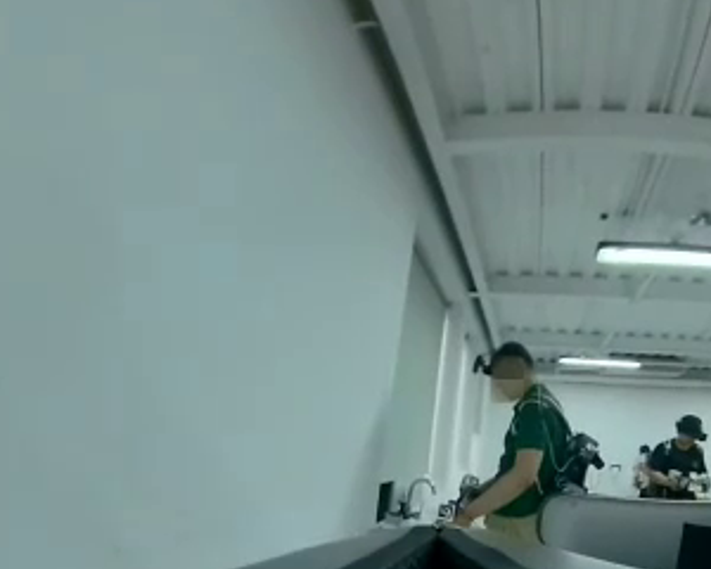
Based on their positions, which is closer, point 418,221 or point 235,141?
point 235,141

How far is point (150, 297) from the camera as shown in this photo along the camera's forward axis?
2.181ft

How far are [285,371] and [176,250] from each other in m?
0.451

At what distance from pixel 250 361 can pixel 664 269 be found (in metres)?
3.401

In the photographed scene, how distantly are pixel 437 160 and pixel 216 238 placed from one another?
1.442 m

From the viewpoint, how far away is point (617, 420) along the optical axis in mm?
4006

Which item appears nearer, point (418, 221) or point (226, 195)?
point (226, 195)

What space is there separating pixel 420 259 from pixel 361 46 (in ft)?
5.093

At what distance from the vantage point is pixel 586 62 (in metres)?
1.336

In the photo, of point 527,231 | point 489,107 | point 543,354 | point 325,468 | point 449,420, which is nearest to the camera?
point 325,468

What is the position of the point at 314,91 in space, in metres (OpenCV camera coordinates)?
(-0.146, -0.622, 1.144)

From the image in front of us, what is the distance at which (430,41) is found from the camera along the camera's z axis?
1507 mm

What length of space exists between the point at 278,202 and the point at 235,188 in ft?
0.516

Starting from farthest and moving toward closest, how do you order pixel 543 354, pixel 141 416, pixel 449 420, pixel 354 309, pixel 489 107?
pixel 543 354 → pixel 449 420 → pixel 489 107 → pixel 354 309 → pixel 141 416

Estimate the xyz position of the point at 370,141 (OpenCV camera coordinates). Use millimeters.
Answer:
(52, -606, 1517)

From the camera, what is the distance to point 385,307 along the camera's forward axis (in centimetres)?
163.0

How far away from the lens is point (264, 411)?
915 millimetres

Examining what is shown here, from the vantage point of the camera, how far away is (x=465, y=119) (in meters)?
1.819

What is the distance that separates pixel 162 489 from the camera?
2.034ft

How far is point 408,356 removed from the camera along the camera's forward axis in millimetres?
2408

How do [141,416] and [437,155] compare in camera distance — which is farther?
[437,155]

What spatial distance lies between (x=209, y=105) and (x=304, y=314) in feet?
1.998

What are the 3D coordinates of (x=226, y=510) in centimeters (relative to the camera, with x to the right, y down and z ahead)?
(-33.0, 52.0, 74.7)
